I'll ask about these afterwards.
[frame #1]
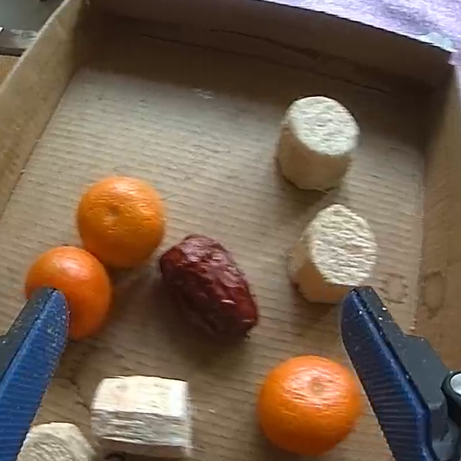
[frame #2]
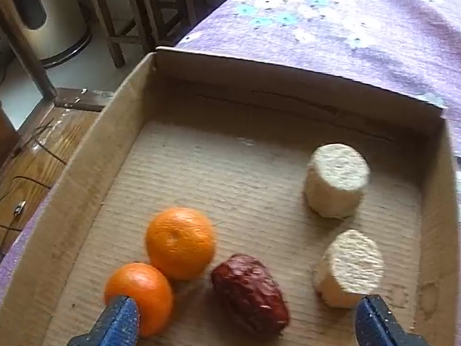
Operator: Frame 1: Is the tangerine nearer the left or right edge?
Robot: Left.
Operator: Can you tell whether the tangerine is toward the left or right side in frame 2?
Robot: Left.
